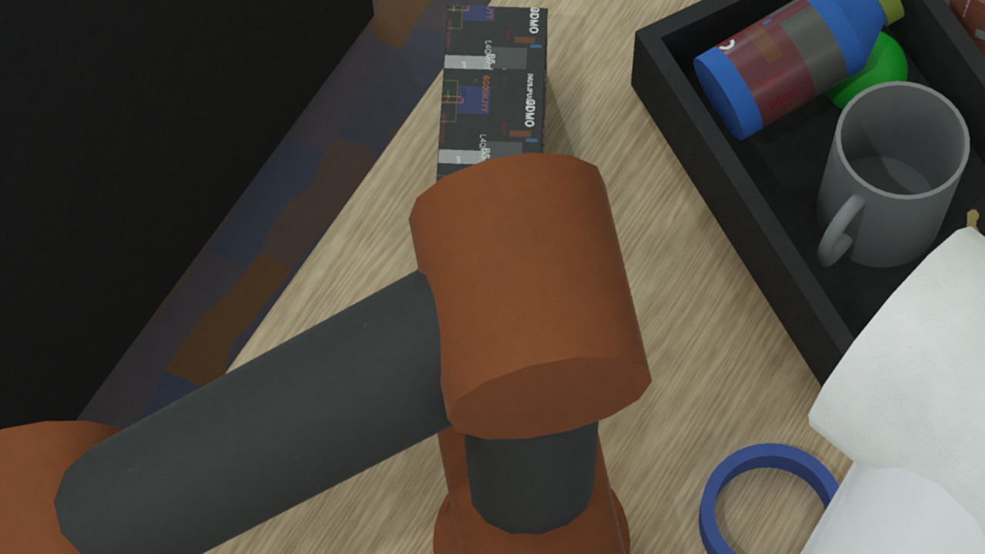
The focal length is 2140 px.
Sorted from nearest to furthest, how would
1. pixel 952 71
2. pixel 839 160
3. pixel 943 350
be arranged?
pixel 943 350 → pixel 839 160 → pixel 952 71

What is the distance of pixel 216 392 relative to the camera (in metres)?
1.046

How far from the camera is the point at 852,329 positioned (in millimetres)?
1460

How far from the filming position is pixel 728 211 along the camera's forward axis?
1464 mm

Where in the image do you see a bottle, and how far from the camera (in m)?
(790,58), 1.422 m

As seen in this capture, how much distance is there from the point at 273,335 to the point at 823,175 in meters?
0.401

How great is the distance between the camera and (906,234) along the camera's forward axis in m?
1.430

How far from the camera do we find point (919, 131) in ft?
4.787

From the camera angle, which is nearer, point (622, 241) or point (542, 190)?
point (542, 190)

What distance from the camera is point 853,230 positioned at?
4.737 ft

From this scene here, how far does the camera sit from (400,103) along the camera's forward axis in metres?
2.236

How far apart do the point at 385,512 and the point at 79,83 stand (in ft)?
1.731

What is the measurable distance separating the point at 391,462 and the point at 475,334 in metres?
0.477

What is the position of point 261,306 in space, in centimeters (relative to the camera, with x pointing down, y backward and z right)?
(3.0, -214.4, -23.2)

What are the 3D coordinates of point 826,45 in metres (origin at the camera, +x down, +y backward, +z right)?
(-0.154, -1.424, 0.222)

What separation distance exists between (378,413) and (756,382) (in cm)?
49.7

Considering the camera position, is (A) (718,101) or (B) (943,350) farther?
(A) (718,101)

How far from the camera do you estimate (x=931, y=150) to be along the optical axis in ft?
4.813
